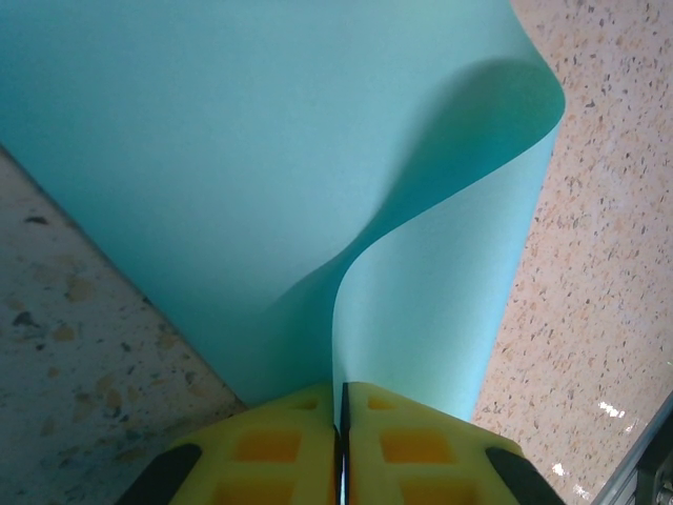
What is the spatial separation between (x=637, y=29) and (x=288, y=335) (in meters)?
0.149

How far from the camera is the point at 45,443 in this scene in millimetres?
61

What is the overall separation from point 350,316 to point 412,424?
27 millimetres

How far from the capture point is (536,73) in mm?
106

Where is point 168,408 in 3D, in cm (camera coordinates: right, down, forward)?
(-2.9, 2.8, 7.1)

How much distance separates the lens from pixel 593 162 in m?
0.136

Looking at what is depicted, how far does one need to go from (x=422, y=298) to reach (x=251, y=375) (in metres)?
0.045

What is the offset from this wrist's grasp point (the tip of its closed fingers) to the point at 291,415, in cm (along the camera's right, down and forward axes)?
(-0.9, -0.5, -2.0)

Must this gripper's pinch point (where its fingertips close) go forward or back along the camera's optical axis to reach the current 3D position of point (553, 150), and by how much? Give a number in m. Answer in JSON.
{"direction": "forward", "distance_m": 0.028}

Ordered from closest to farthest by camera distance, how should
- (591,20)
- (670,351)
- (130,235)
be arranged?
(130,235)
(591,20)
(670,351)

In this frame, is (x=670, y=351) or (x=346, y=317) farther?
(x=670, y=351)

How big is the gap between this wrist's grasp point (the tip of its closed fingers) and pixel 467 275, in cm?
4.6

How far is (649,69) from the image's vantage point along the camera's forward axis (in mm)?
144

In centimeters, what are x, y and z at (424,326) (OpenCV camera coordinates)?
(2.2, 1.9, 10.3)

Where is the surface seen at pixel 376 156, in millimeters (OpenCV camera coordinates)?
(8, -20, 84)

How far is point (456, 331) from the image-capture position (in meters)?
0.111

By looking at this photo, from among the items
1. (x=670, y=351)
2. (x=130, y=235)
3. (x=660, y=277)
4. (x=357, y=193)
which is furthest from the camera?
(x=670, y=351)

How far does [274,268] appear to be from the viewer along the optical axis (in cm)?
7.6

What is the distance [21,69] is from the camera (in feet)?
0.160

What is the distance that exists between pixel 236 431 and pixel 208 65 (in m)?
0.058

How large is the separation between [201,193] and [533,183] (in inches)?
3.71

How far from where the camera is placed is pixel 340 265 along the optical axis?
8.5cm

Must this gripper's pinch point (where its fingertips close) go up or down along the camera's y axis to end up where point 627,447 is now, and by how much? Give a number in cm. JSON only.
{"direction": "down", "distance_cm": 8.3}

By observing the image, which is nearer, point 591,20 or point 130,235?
point 130,235

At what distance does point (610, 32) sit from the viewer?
0.405 ft

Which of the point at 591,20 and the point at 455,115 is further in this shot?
the point at 591,20

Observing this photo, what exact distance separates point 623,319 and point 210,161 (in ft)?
0.659
